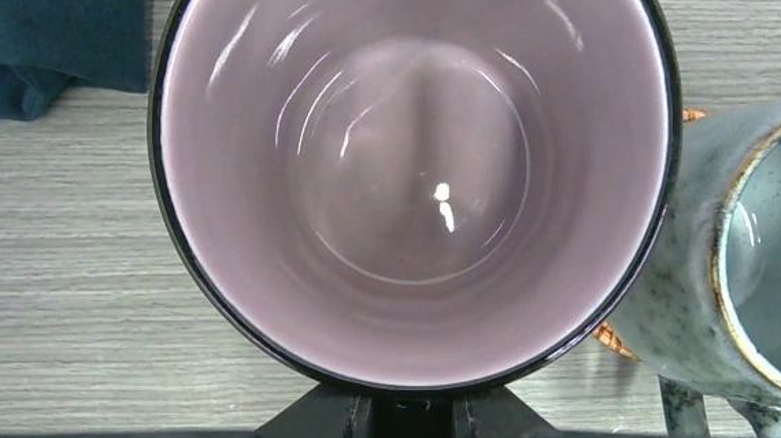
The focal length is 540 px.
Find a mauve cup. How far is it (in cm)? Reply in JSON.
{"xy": [413, 151], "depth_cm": 12.6}
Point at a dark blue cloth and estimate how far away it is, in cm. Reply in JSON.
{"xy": [63, 19], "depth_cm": 18.2}
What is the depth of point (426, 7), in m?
0.110
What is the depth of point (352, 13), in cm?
10.7
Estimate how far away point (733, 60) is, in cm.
22.6
